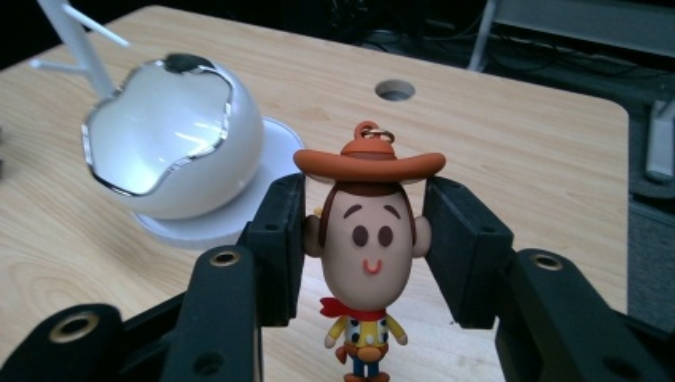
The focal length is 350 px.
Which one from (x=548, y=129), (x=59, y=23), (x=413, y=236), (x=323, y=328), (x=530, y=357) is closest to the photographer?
(x=530, y=357)

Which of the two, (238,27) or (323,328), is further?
(238,27)

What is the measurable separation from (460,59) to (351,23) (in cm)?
56.3

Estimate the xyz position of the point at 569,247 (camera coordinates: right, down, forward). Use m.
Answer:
(0.183, 0.045, 0.270)

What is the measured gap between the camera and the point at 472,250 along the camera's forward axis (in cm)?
7.4

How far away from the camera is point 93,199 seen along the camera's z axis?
0.330 m

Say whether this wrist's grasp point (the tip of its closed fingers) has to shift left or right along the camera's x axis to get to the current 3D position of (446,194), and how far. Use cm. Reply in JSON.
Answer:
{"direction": "right", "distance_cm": 2.0}

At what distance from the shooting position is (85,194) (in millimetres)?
335

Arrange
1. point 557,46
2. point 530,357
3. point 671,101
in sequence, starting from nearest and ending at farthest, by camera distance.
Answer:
point 530,357 < point 671,101 < point 557,46

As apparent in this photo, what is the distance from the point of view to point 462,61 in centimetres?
166.5

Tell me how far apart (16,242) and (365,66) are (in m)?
0.421

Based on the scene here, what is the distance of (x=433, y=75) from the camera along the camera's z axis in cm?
44.8

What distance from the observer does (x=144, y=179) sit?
28.7 cm

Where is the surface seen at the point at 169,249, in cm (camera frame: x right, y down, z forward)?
(-13.9, 4.9, 28.7)

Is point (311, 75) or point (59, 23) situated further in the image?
point (311, 75)

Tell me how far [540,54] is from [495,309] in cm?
200.9

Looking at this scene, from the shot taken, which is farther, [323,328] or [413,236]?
[323,328]

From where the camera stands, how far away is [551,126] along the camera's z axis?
370 mm

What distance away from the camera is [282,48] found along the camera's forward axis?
517 millimetres

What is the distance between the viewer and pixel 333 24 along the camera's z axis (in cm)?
163.1

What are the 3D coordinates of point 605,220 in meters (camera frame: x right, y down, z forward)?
(0.224, 0.025, 0.286)

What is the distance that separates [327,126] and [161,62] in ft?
0.569

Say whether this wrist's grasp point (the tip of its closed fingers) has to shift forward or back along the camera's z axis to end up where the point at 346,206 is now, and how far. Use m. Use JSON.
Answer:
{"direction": "back", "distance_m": 0.021}

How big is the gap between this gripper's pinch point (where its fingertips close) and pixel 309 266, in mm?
169

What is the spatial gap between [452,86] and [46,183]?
462mm

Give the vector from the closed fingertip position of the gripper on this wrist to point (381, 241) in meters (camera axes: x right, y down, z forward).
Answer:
(0.002, 0.006, -0.025)

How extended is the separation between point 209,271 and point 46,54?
2.269 ft
